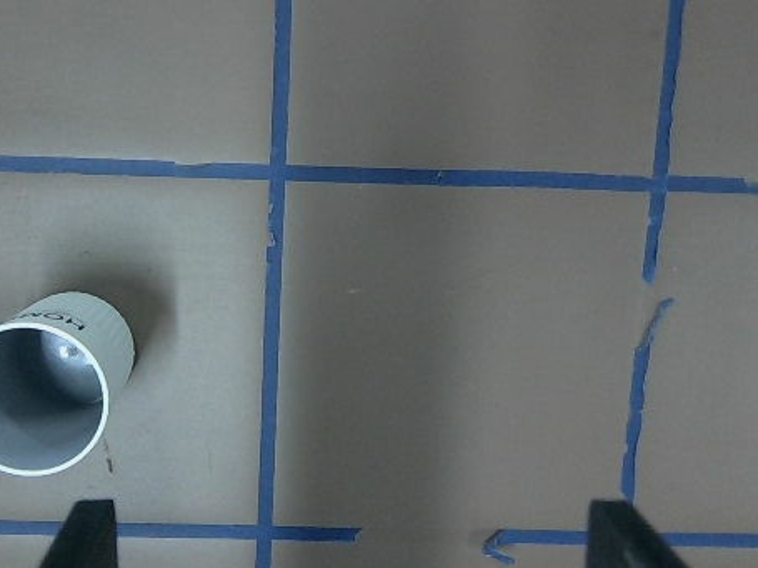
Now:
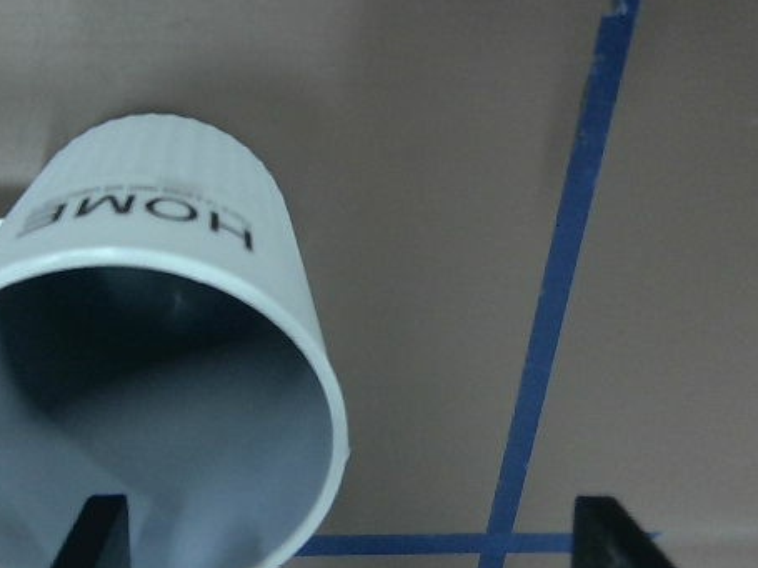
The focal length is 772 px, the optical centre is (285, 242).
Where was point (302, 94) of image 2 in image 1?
[136, 282]
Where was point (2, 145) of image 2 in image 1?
[5, 307]
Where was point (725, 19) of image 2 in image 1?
[322, 246]
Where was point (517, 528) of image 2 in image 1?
[274, 522]
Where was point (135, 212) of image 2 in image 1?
[40, 318]
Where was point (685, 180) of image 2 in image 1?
[322, 319]
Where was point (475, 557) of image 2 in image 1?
[253, 541]
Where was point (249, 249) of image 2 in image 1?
[79, 331]
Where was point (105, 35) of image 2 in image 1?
[51, 259]
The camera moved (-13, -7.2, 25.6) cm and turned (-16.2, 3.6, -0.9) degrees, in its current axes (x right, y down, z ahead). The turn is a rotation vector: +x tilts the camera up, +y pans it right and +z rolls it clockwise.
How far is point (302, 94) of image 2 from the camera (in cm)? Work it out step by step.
Match in image 1: (136, 282)
Lens distortion: small
Without the rotation = (136, 282) rotated by (16.2, -3.6, 0.9) degrees = (81, 56)
Disparity in x = 81 - 302 = -221 px
Pixels from centre = 81 - 285 = -204 px
Depth = (focal length * move right - pixels from centre * move ahead) / disparity = (772 * (-13) - (-204) * 25.6) / (-221) = (-10036 - (-5222.4)) / (-221) = -4813.6 / (-221) = 21.8 cm
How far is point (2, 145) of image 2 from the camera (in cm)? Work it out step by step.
Match in image 1: (5, 307)
Lens distortion: small
Without the rotation = (5, 307) rotated by (16.2, -3.6, 0.9) degrees = (-56, 80)
Disparity in y = 80 - 145 = -65 px
Pixels from centre = 80 - 242 = -162 px
Depth = (focal length * move down - pixels from centre * move ahead) / disparity = (772 * (-7.2) - (-162) * 25.6) / (-65) = (-5558.4 - (-4147.2)) / (-65) = -1411.2 / (-65) = 21.7 cm
